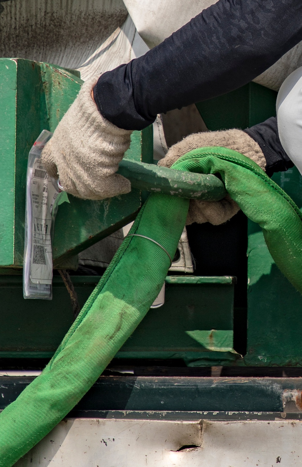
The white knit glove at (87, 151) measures 4.9 inches across.
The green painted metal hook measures 1.5 inches across.
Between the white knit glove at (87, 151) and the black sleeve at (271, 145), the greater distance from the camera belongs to the black sleeve.
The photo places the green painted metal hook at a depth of 45.3 inches.
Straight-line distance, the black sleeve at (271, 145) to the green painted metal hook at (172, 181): 9.3 inches.
